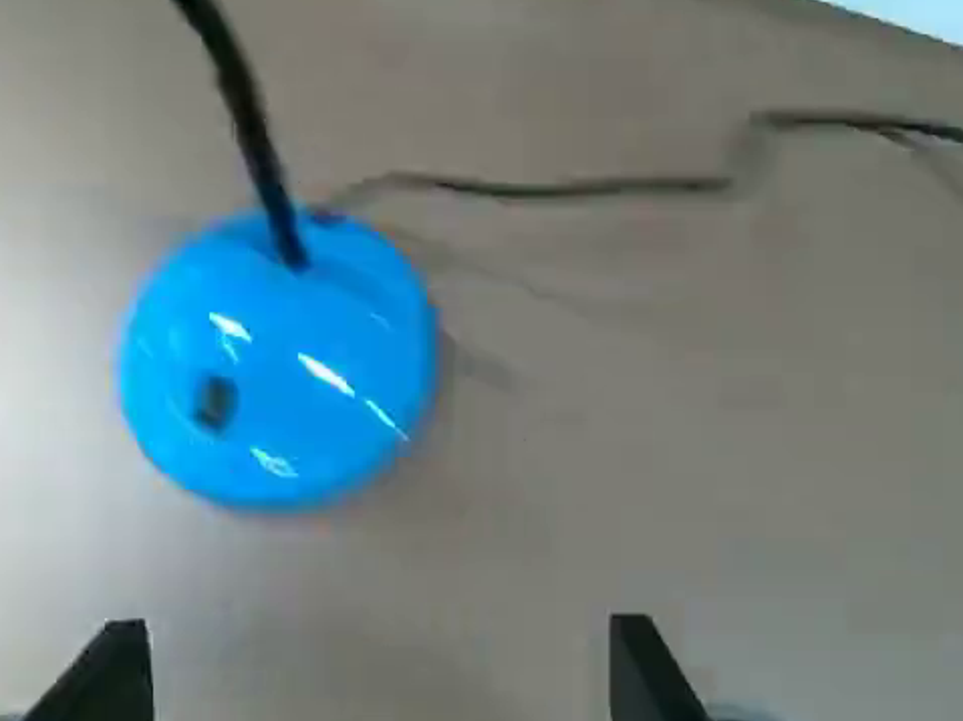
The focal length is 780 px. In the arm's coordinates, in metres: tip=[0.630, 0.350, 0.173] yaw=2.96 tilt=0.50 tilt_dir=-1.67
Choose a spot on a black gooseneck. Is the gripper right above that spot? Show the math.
Black gooseneck: pixel (194, 5)
Going straight down, the gripper lands at: (429, 641)
Gap right in the image ≈ -0.058 m
Gap up in the image ≈ 0.166 m
Image right, in the arm's axes = (cos(yaw), sin(yaw)) = (cos(2.96), sin(2.96)) = (-0.984, 0.181)
Image up, in the arm's axes = (-sin(yaw), cos(yaw)) = (-0.181, -0.984)
Move = gap right × image right + gap up × image up = -0.058 × (-0.984, 0.181) + 0.166 × (-0.181, -0.984) = (0.027, -0.174) m
Target = tip + move = (0.630, 0.350) + (0.027, -0.174) = (0.657, 0.176) m
Distance to move = √(0.027² + (-0.174)²) = 0.176 m
Lined up (within 0.02 m)? 0.176 ≥ 0.02, so no
